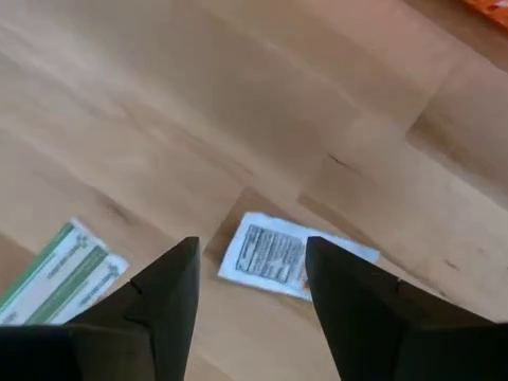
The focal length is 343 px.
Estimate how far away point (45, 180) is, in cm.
15.6
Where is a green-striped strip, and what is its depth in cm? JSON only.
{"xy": [55, 277], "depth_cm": 16.1}
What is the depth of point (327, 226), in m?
0.152
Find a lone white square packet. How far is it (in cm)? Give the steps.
Pixel: (274, 255)
Endpoints: (289, 295), (309, 228)
Span in pixels = sqrt((309 - 289)^2 + (295 - 228)^2) = 70 px
Physical span: about 3.2 cm
Depth = focal length * physical span / span in pixels = 343 * 3.2 / 70 = 15.7 cm
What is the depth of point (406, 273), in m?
0.153
